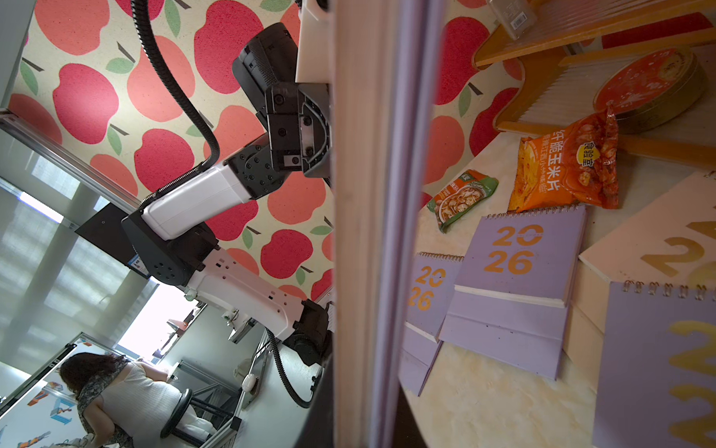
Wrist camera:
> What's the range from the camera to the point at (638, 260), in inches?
around 10.6 inches
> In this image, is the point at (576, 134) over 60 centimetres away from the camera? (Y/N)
N
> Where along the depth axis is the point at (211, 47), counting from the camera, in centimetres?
around 60.0 centimetres
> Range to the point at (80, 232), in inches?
around 30.8 inches
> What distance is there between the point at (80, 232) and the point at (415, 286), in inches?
around 38.8 inches
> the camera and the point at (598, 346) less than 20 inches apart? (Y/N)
Y
